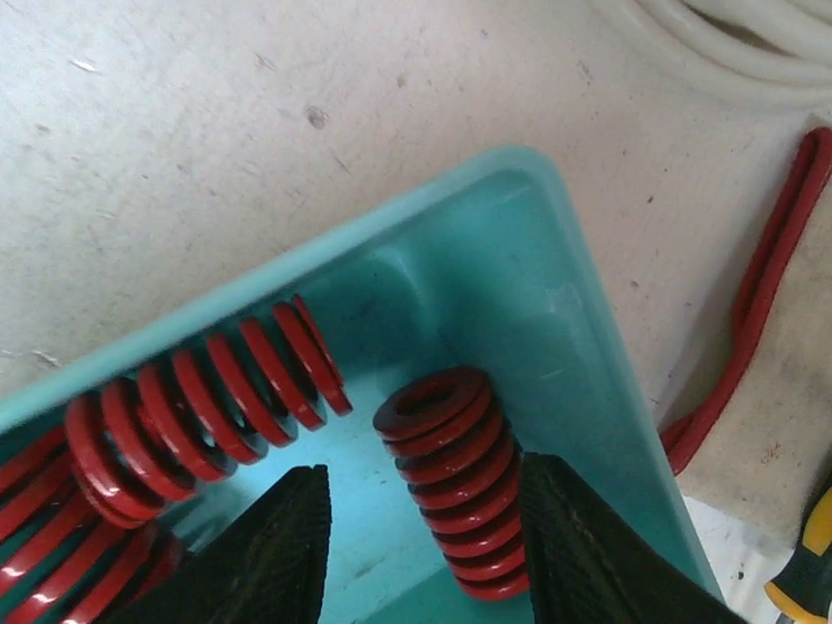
The real-world width of the red spring seen at x=137, y=434 is close to 26 mm.
Of the screwdriver seen at x=798, y=590 and the large spring seen at x=76, y=566, the lower depth value goes to the large spring.
The length of the red spring seen at x=137, y=434 is about 51 mm.
